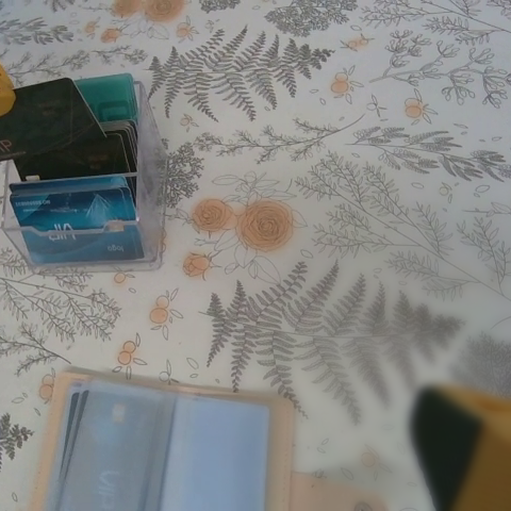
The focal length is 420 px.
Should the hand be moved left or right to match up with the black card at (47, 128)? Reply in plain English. Relative to the gripper, the black card at (47, 128) is on the left.
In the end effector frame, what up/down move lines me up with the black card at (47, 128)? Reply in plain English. For the arm to point straight at the black card at (47, 128), its up/down shift in the gripper's own frame is 1 in up.
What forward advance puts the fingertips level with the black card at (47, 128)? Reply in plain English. Depth-wise, along the approach, the black card at (47, 128) lies in front of the fingers by 8 in.
